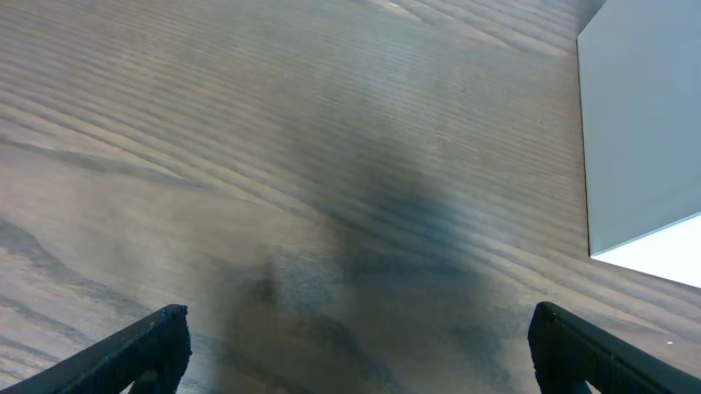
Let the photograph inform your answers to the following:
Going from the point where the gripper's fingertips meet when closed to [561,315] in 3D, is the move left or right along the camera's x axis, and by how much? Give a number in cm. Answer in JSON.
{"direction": "right", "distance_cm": 4.9}

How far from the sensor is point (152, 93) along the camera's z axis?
213mm

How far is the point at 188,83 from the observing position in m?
0.219

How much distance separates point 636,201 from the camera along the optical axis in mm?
171

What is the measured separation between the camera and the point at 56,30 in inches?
8.91

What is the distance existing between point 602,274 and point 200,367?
0.210 metres

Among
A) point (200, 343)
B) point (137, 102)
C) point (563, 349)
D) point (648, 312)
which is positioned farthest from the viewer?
point (137, 102)

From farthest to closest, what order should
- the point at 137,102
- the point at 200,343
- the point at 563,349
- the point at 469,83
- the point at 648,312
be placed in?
the point at 469,83
the point at 137,102
the point at 648,312
the point at 200,343
the point at 563,349

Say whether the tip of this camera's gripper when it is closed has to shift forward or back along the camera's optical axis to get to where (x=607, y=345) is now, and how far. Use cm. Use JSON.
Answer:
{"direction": "back", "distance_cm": 2.7}

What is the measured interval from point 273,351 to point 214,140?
0.120 m

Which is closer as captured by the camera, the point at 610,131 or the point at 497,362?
the point at 497,362

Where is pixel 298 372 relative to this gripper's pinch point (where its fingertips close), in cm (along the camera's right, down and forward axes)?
(-2.3, 4.4, 6.2)

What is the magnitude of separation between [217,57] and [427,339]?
0.211m

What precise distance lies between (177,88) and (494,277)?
0.702 feet

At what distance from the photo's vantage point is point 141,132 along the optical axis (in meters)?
0.201

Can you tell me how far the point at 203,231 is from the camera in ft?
0.592

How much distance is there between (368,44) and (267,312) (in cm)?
18.9

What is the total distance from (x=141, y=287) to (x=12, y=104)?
13.8 centimetres

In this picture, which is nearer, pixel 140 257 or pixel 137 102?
pixel 140 257

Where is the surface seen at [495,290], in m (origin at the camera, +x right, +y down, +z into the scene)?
(0.074, 0.048, 0.183)

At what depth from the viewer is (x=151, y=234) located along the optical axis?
0.177 m

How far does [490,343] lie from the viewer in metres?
0.171

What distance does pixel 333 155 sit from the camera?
207mm

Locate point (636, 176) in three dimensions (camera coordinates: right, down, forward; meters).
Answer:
(0.141, -0.010, 0.175)

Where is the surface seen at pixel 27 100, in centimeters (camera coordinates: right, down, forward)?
(-18.6, -5.6, 20.2)

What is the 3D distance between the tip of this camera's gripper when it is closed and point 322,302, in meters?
0.079
